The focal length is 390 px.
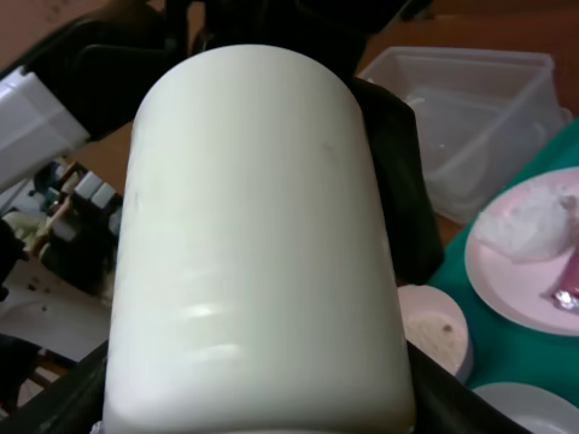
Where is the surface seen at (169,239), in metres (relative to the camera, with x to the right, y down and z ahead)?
(-0.022, 0.004, 0.071)

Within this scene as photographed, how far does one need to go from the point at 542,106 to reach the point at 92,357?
0.517 meters

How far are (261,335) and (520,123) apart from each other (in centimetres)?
48.4

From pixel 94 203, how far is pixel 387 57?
2172mm

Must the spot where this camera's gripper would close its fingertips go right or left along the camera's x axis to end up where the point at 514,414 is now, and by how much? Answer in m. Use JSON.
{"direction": "right", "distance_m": 0.042}

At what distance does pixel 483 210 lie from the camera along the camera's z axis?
49.0 centimetres

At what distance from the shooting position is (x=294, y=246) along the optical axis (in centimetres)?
7.1

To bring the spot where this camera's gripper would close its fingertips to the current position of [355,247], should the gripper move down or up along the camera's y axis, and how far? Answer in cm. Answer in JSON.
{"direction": "up", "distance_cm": 2.8}

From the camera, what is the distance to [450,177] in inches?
17.55

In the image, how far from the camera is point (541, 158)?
0.479 meters

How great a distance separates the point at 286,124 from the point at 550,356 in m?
0.391

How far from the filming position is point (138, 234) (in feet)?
0.252

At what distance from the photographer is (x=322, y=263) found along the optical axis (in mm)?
72

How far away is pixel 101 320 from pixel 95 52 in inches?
11.08

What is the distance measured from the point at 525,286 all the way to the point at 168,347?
0.432 m

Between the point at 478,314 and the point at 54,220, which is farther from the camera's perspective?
the point at 54,220

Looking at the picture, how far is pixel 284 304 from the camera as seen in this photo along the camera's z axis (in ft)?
0.214

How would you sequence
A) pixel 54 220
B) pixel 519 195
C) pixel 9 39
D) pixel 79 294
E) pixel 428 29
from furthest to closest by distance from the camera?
pixel 54 220, pixel 428 29, pixel 9 39, pixel 519 195, pixel 79 294

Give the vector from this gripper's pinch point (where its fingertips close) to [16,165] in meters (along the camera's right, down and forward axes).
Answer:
(-0.170, -0.068, 0.145)

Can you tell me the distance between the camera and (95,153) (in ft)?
2.604

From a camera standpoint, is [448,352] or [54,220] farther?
[54,220]

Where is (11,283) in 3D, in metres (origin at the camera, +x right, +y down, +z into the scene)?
(-0.245, 0.059, 0.323)

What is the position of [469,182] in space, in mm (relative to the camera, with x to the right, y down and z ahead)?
(207, -40, 468)

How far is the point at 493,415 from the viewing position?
0.226 feet

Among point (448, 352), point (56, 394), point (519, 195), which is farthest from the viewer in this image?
point (519, 195)

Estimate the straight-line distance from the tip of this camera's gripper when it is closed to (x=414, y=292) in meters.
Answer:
0.381

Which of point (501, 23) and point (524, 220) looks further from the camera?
point (501, 23)
